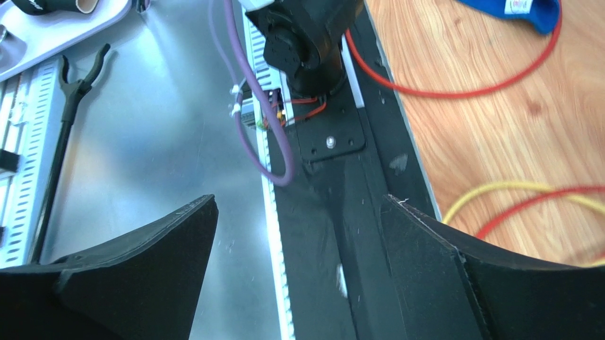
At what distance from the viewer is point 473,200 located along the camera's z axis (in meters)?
0.28

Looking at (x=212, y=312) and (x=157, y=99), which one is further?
(x=157, y=99)

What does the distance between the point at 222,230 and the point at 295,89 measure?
17.5 centimetres

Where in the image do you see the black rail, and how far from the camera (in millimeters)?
(333, 233), 301 millimeters

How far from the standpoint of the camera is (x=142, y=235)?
0.10m

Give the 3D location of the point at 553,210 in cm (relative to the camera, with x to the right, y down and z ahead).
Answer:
(22.2, 3.6, 26.2)

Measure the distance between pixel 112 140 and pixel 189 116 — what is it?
0.12 m

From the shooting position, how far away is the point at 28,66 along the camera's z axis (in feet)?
1.70

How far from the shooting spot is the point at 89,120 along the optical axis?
0.45 metres

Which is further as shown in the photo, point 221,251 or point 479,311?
point 221,251

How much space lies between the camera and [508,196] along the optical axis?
275 mm

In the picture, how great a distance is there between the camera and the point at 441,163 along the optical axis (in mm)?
300

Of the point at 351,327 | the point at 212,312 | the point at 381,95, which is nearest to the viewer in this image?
the point at 351,327

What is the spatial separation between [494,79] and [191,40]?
399 millimetres

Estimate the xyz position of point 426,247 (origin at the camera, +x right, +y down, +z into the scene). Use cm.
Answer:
(4.0, 2.5, 9.6)

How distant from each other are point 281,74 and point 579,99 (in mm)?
306

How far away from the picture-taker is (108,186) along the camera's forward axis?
1.297 feet

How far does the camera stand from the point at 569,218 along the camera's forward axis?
0.26 metres
